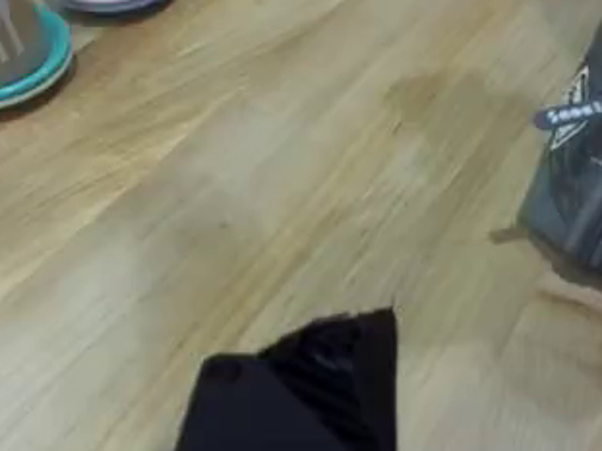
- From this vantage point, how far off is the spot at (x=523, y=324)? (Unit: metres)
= 0.276
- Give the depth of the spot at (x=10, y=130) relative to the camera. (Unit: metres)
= 0.364
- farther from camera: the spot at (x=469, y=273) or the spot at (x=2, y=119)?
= spot at (x=2, y=119)
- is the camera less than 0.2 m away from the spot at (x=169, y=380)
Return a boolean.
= False
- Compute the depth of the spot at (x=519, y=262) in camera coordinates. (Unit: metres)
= 0.296
